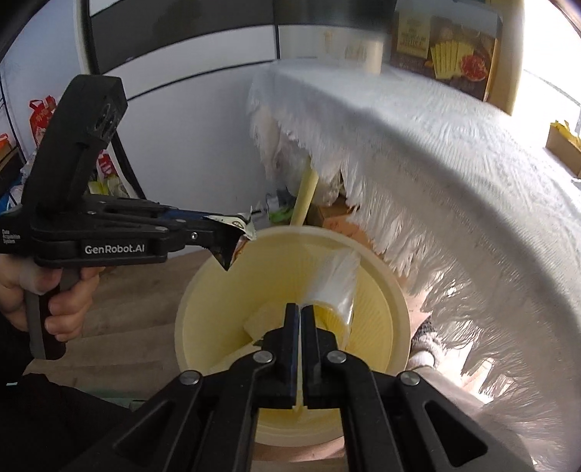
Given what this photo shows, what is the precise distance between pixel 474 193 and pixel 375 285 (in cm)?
14.8

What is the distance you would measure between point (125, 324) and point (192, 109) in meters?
0.87

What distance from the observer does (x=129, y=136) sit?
58.6cm

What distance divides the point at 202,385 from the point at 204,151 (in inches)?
31.01

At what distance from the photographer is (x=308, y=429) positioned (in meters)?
0.15

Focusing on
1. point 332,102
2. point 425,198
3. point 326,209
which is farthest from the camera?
point 326,209

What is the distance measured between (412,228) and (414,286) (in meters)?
0.05

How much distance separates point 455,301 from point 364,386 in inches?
4.91

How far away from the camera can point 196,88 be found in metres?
0.56

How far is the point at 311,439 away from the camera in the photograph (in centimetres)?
13.4

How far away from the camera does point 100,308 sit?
0.81 meters

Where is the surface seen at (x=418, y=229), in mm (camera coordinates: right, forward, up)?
(100, 167, 6)

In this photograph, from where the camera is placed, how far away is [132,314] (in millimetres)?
798

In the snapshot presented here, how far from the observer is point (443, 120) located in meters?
0.20

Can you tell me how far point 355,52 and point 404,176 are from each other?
0.40 m

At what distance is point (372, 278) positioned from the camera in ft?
0.78

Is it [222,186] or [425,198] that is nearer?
[425,198]

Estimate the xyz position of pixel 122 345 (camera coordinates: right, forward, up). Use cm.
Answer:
(-68.7, 69.9, -43.1)

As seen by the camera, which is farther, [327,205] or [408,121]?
[327,205]

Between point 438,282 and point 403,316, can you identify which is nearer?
point 438,282

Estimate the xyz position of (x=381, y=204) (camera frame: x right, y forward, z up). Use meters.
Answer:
(0.083, 0.204, 0.030)

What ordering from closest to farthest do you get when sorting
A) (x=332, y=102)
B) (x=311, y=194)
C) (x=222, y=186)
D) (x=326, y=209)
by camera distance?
1. (x=332, y=102)
2. (x=311, y=194)
3. (x=326, y=209)
4. (x=222, y=186)

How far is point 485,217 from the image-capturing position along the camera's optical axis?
10.4 centimetres
